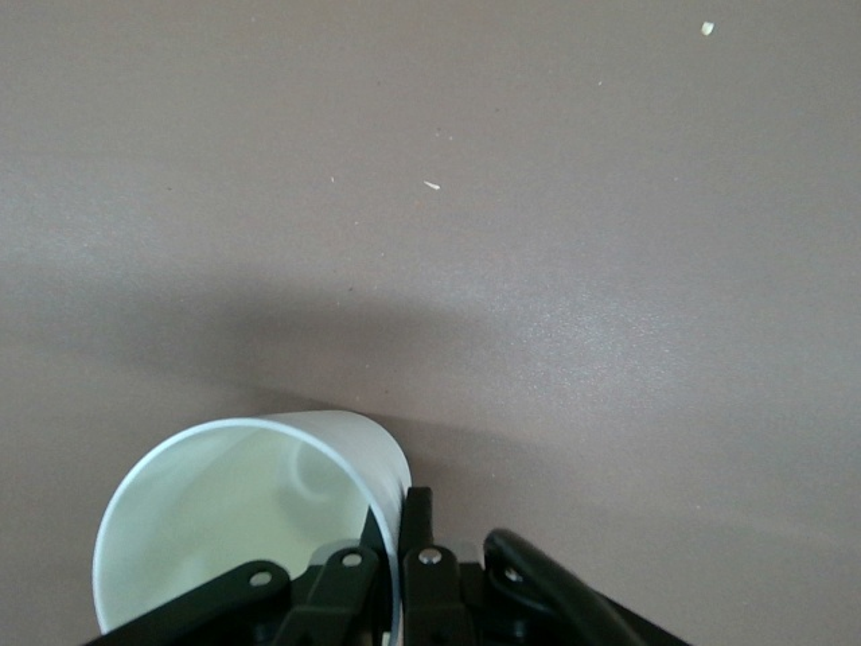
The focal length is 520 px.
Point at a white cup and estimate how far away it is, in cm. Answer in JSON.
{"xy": [232, 491], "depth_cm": 17.6}
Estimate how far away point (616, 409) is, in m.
0.20
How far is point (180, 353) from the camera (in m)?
0.20
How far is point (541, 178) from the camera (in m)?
0.20
